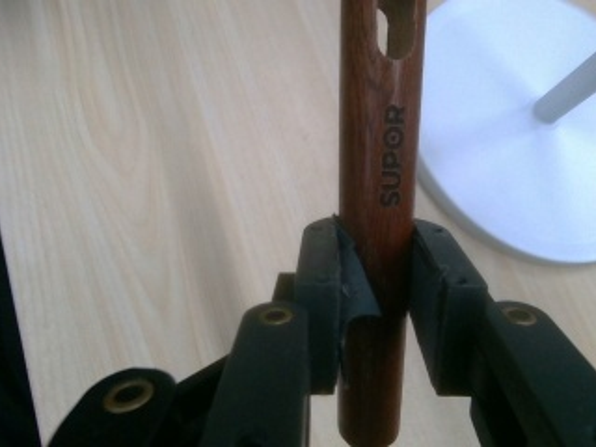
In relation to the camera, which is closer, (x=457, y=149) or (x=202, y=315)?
(x=202, y=315)

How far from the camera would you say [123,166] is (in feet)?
0.764

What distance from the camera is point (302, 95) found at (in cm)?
25.7

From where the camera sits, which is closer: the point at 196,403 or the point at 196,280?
the point at 196,403

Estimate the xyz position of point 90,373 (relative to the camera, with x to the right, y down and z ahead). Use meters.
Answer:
(-0.100, 0.073, 0.205)

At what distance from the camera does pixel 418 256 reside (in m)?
0.089

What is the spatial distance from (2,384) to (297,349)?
0.318m

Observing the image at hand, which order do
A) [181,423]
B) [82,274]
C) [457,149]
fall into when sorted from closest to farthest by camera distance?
[181,423], [82,274], [457,149]

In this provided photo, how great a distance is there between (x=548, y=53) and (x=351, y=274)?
0.291 m

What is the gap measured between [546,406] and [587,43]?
344mm

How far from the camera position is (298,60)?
264 millimetres

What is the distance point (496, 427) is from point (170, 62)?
0.254m

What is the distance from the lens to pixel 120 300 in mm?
215

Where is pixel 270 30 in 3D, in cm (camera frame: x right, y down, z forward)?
(-1.7, -12.6, 26.7)

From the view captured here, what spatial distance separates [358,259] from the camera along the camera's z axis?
0.294 feet

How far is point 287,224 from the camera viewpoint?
0.235 m

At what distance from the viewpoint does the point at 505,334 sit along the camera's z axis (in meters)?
0.063
